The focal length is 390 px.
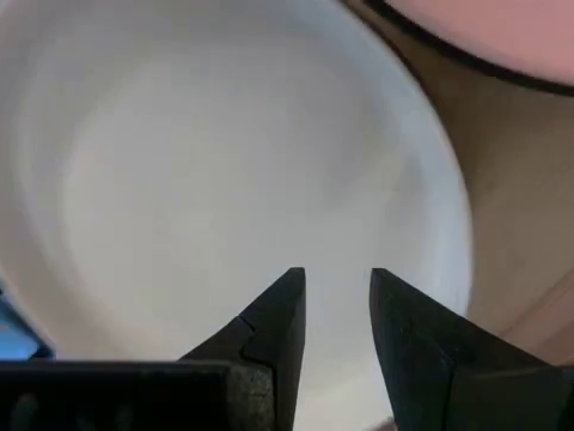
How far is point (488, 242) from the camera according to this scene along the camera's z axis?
0.286 m

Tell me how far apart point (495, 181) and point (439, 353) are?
0.242 m

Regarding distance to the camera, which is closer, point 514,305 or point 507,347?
point 507,347

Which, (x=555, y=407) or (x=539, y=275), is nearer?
(x=555, y=407)

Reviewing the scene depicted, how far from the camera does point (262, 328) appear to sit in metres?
0.070

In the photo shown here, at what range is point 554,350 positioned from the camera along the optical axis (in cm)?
30.2

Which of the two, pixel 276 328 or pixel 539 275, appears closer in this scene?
pixel 276 328

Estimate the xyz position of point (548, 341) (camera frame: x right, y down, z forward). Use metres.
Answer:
(0.213, 0.103, 0.302)

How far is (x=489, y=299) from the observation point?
0.997ft

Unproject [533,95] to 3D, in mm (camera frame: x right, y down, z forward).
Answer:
(158, -77, 239)

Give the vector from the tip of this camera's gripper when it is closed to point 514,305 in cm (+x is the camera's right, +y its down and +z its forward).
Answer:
(16.7, 5.2, 19.0)

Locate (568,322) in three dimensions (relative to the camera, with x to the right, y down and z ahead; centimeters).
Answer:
(22.2, 8.4, 29.0)

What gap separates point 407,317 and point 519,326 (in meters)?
0.289

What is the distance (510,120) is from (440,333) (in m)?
0.233

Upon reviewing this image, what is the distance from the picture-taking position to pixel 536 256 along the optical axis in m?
0.279

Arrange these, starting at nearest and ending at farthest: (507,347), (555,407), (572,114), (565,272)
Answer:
1. (555,407)
2. (507,347)
3. (572,114)
4. (565,272)

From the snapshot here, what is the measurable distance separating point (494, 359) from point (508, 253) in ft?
0.867

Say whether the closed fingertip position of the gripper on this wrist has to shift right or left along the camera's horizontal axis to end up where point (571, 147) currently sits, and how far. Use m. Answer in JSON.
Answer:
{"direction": "right", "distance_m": 0.171}

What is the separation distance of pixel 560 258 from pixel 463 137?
0.117 metres

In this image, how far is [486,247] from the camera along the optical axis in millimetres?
288

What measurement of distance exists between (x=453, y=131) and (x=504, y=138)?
33 mm

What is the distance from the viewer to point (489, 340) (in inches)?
2.53

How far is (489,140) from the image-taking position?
25.8 centimetres

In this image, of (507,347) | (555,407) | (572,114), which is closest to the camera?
(555,407)

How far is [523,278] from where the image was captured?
288mm

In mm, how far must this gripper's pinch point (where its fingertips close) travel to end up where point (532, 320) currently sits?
271

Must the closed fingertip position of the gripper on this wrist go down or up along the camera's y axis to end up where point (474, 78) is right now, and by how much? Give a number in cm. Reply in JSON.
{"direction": "up", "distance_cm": 11.0}
